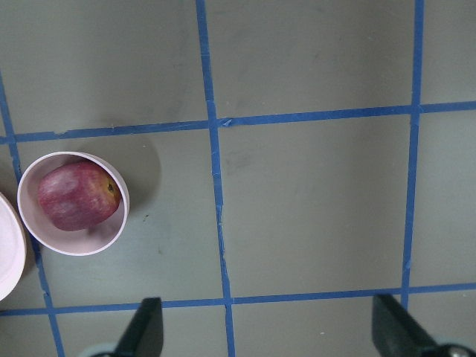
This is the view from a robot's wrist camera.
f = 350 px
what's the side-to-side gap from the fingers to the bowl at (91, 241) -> 19 centimeters to the left or so.
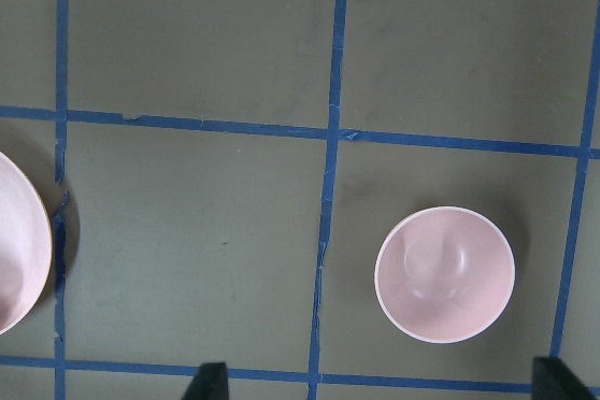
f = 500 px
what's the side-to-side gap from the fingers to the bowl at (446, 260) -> 9 centimeters to the right or so.
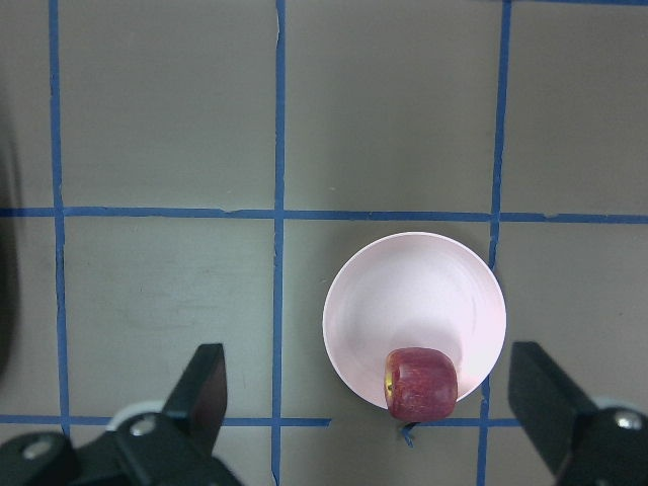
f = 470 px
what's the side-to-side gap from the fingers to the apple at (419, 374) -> 7 centimeters to the right or so.
